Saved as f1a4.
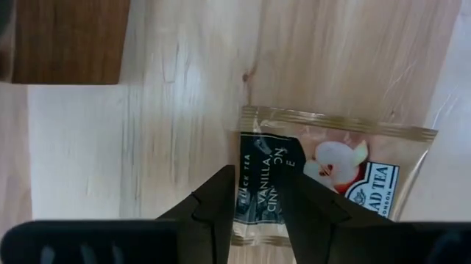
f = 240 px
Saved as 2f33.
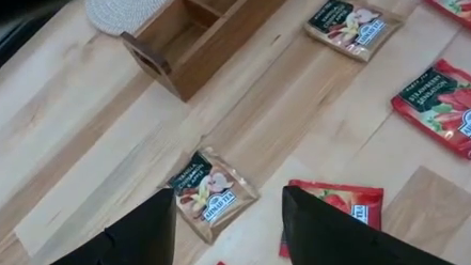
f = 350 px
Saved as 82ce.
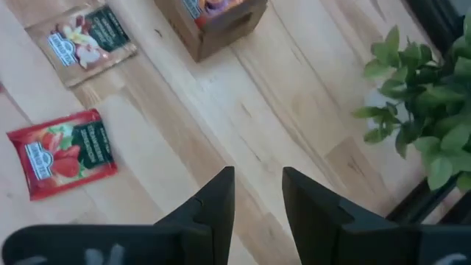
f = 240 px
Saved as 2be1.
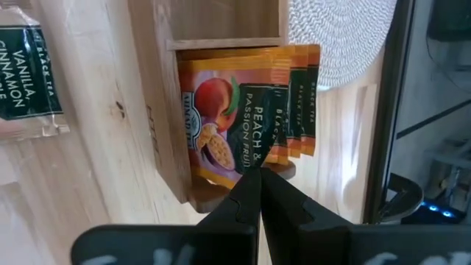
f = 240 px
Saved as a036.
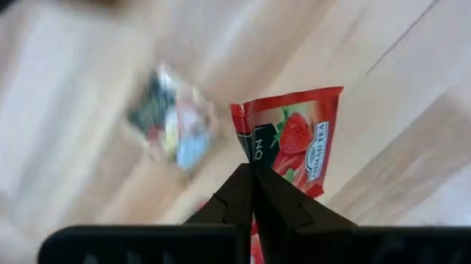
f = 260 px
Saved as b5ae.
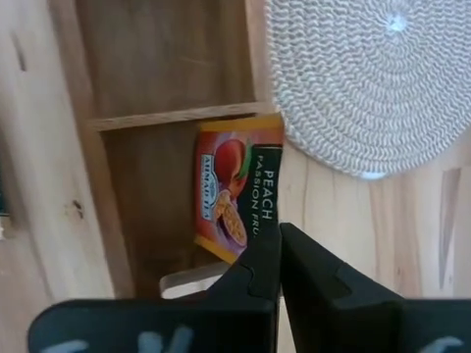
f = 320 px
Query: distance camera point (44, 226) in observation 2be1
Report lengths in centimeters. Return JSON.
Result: {"value_cm": 14.2}
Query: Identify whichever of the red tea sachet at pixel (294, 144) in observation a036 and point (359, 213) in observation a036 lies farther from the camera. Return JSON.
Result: {"value": "point (359, 213) in observation a036"}
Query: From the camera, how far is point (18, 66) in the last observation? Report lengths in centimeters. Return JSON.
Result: {"value_cm": 15.2}
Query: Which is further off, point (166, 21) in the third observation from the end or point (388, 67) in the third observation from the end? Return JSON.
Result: {"value": "point (388, 67) in the third observation from the end"}
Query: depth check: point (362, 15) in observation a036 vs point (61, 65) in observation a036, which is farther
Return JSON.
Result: {"value": "point (61, 65) in observation a036"}
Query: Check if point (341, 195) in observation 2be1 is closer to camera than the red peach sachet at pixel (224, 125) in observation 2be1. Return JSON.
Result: {"value": false}
